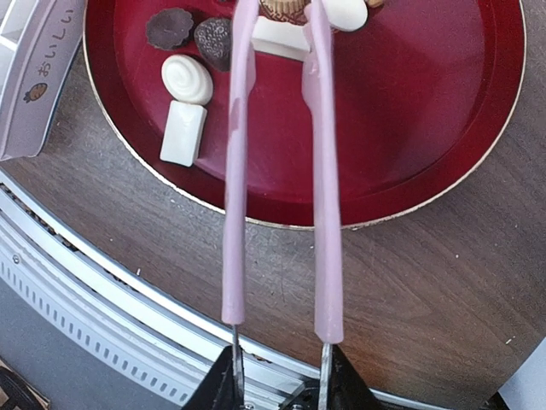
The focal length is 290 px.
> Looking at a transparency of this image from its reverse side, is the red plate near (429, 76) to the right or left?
left
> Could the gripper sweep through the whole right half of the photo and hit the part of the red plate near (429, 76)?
yes
